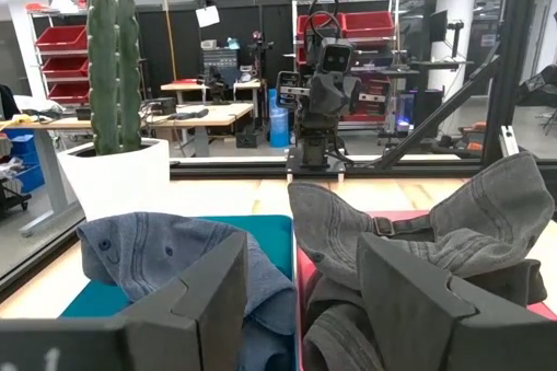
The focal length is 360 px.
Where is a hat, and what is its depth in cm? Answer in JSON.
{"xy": [479, 230], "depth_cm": 24.7}
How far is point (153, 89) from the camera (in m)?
5.229
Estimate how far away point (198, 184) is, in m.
0.781
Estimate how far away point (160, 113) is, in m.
2.322
